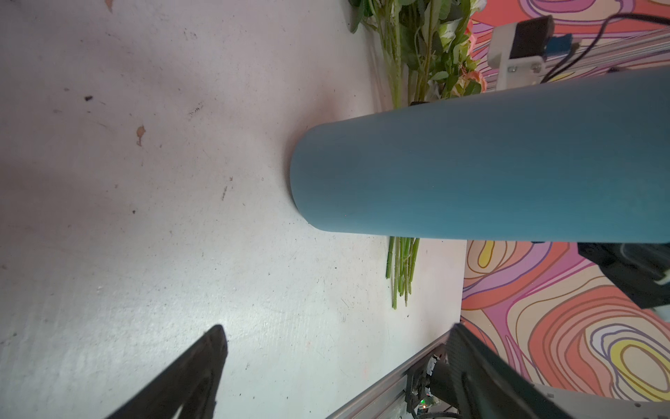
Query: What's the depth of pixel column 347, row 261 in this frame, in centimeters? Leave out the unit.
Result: 28.1
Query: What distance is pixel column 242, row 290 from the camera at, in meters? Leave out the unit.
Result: 0.185
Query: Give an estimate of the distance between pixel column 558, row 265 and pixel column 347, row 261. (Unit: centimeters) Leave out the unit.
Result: 64.8
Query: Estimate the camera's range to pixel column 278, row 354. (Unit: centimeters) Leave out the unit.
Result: 21.3
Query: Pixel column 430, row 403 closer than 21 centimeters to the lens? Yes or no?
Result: No.
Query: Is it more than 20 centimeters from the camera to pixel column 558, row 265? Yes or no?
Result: Yes.
